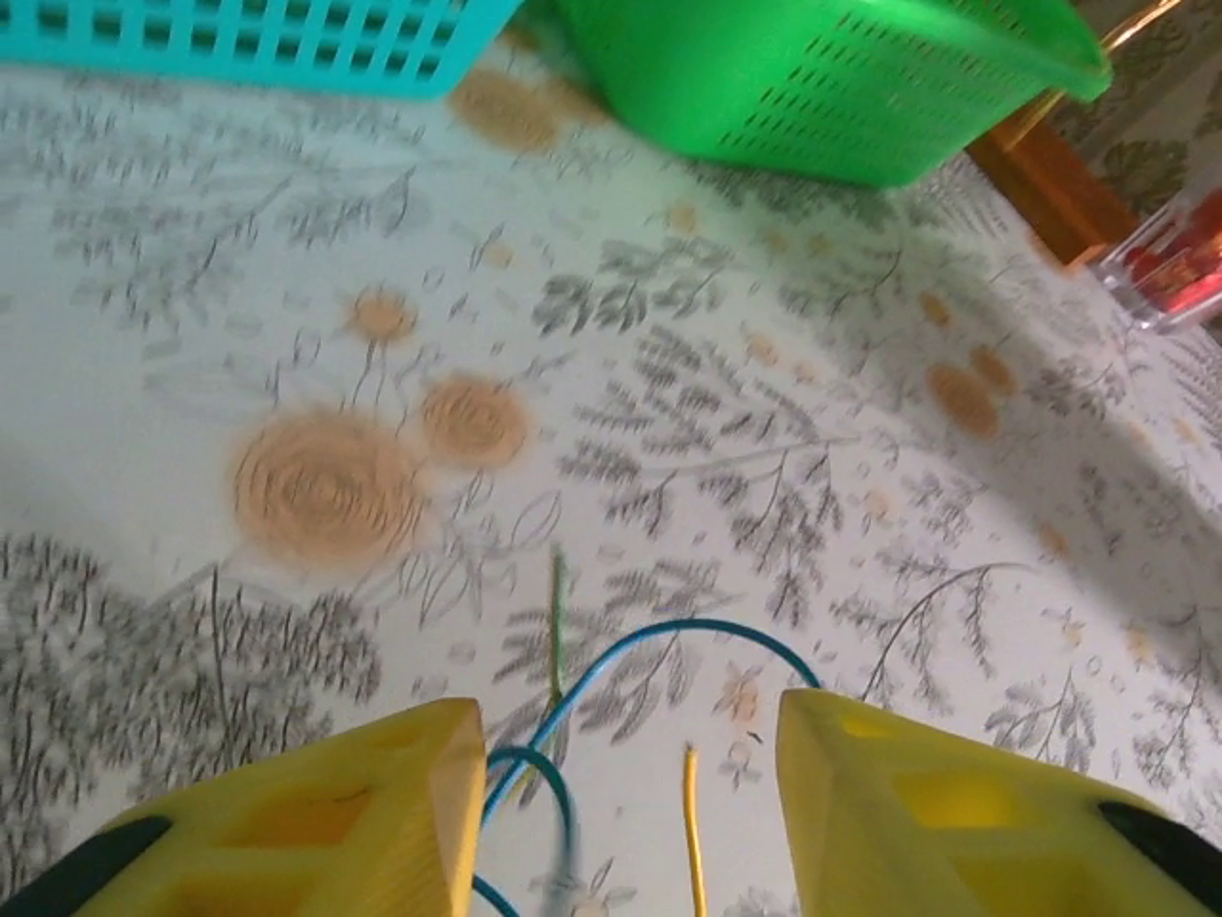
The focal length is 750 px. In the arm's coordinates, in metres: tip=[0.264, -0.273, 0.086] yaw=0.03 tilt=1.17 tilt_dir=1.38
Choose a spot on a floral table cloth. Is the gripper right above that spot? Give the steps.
Floral table cloth: pixel (346, 354)
Spot straight below the gripper: (472, 835)
Offset right in the picture ≈ -0.046 m
Offset up in the picture ≈ 0.105 m
Picture right, in the arm's axes = (cos(yaw), sin(yaw)) = (cos(0.03), sin(0.03)) = (1.000, 0.030)
Picture up, in the arm's axes = (-sin(yaw), cos(yaw)) = (-0.030, 1.000)
Move = offset right × picture right + offset up × picture up = -0.046 × (1.000, 0.030) + 0.105 × (-0.030, 1.000) = (-0.049, 0.104) m
Target = tip + move = (0.264, -0.273) + (-0.049, 0.104) = (0.215, -0.169) m
Distance to move = √((-0.049)² + 0.104²) = 0.115 m
Lined up (within 0.02 m)? 0.115 ≥ 0.02, so no
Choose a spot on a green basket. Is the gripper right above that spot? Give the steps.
Green basket: pixel (850, 90)
Spot straight below the gripper: (472, 835)
Offset right in the picture ≈ 0.100 m
Offset up in the picture ≈ 0.256 m
Picture right, in the arm's axes = (cos(yaw), sin(yaw)) = (cos(0.03), sin(0.03)) = (1.000, 0.030)
Picture up, in the arm's axes = (-sin(yaw), cos(yaw)) = (-0.030, 1.000)
Move = offset right × picture right + offset up × picture up = 0.100 × (1.000, 0.030) + 0.256 × (-0.030, 1.000) = (0.092, 0.259) m
Target = tip + move = (0.264, -0.273) + (0.092, 0.259) = (0.356, -0.014) m
Distance to move = √(0.092² + 0.259²) = 0.275 m
Lined up (within 0.02 m)? 0.275 ≥ 0.02, so no
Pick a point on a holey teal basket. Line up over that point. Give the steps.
Holey teal basket: pixel (340, 46)
Spot straight below the gripper: (472, 835)
Offset right in the picture ≈ -0.071 m
Offset up in the picture ≈ 0.192 m
Picture right, in the arm's axes = (cos(yaw), sin(yaw)) = (cos(0.03), sin(0.03)) = (1.000, 0.030)
Picture up, in the arm's axes = (-sin(yaw), cos(yaw)) = (-0.030, 1.000)
Move = offset right × picture right + offset up × picture up = -0.071 × (1.000, 0.030) + 0.192 × (-0.030, 1.000) = (-0.077, 0.190) m
Target = tip + move = (0.264, -0.273) + (-0.077, 0.190) = (0.187, -0.083) m
Distance to move = √((-0.077)² + 0.190²) = 0.205 m
Lined up before the move (within 0.02 m)? 0.205 ≥ 0.02, so no
